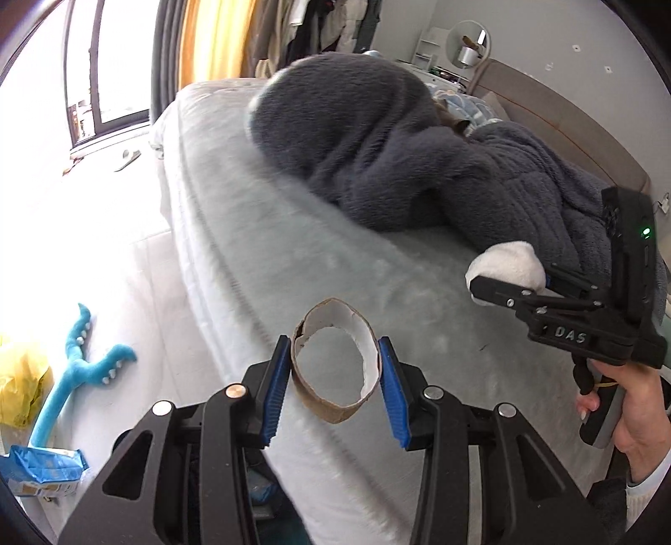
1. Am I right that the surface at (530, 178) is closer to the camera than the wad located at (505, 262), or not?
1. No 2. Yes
1
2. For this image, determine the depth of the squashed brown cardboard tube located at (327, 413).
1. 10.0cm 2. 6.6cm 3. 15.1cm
1
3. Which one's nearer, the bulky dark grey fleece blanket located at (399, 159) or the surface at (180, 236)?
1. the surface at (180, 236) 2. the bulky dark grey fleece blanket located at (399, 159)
2
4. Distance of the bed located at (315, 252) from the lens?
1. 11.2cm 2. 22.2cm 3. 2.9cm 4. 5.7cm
2
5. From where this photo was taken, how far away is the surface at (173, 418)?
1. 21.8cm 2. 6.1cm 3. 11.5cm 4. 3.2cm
2
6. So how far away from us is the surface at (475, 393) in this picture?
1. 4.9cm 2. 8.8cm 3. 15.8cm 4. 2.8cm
3
